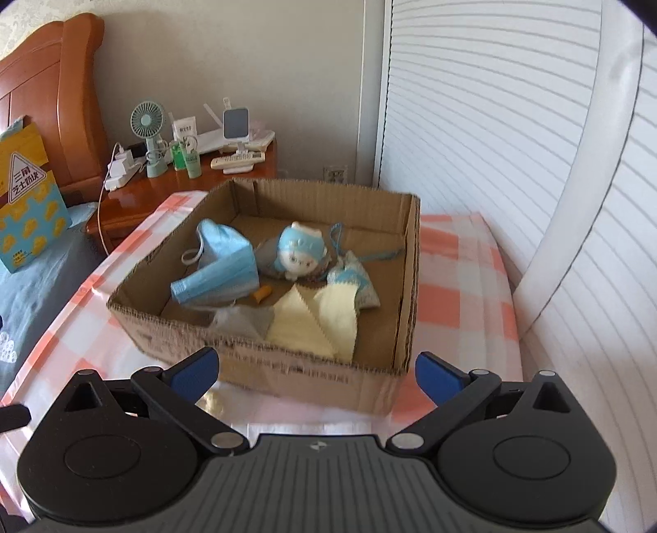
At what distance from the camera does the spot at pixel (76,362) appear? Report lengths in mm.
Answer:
265 mm
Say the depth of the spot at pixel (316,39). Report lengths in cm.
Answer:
70.1 cm
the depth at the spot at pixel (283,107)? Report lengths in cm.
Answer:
85.3 cm
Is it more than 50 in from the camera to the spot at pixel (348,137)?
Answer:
no
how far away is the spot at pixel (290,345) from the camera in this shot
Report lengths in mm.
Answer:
268 mm
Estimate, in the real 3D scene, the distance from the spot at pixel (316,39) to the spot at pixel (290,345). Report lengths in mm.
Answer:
890 mm
